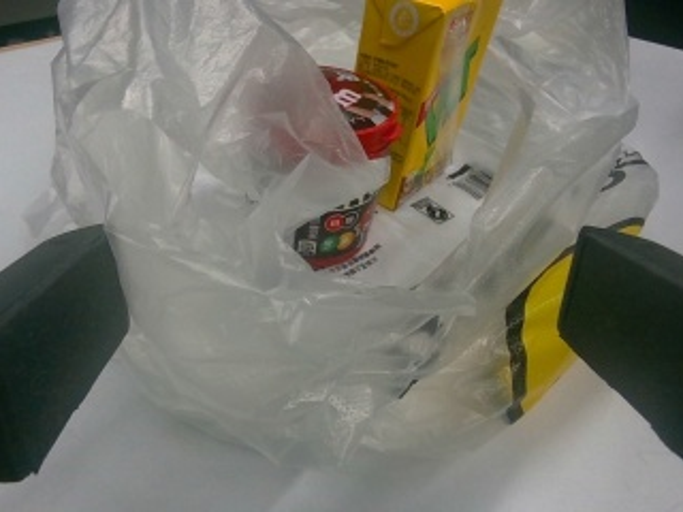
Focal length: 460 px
Between the spot at (146, 406) and the yellow carton seen at (430, 86), the nearer to the camera turns out to be the spot at (146, 406).
The real-world distance between the spot at (146, 406) and the yellow carton seen at (430, 86) is approximately 18 cm.
In this photo, of the spot at (541, 385) and the spot at (13, 306), the one closer to the camera is the spot at (13, 306).
The spot at (380, 257) and the spot at (13, 306) are 19 cm apart.
Seen from the camera, the spot at (88, 250) lies at a depth of 8 cm.
The spot at (380, 257) has a depth from the camera of 24 cm.
